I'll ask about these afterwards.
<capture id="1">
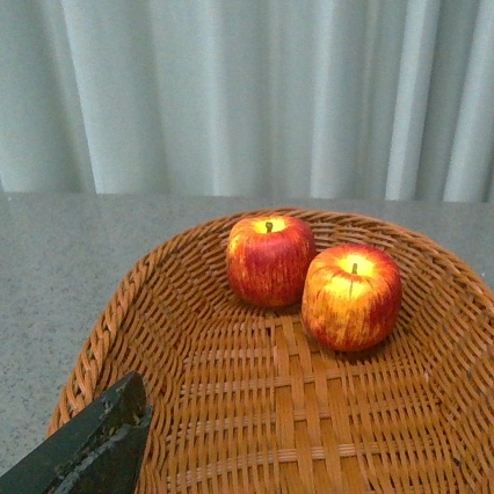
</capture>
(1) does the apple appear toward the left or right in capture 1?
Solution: right
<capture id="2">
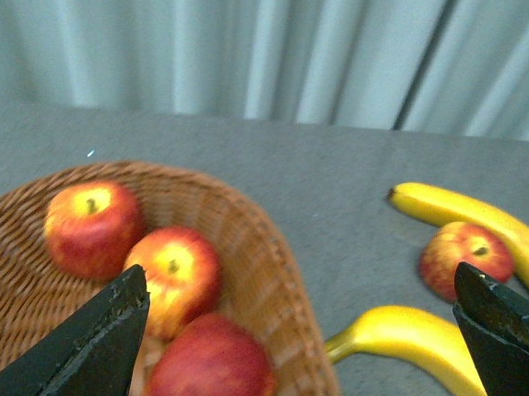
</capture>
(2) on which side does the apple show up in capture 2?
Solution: left
